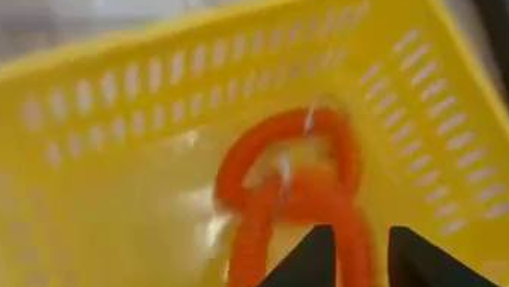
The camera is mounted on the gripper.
Question: Distance and direction, both horizontal and vertical, from the gripper's aim to the yellow tray at pixel (60, 128)?
A: left by 3.3 in, up by 0.6 in B: right by 3.3 in, up by 0.6 in
Answer: A

Question: tcp to the yellow tray at pixel (60, 128) along the approach axis, how far
A: 0.4 in B: 1.6 in C: 3.1 in D: 0.8 in
Answer: B

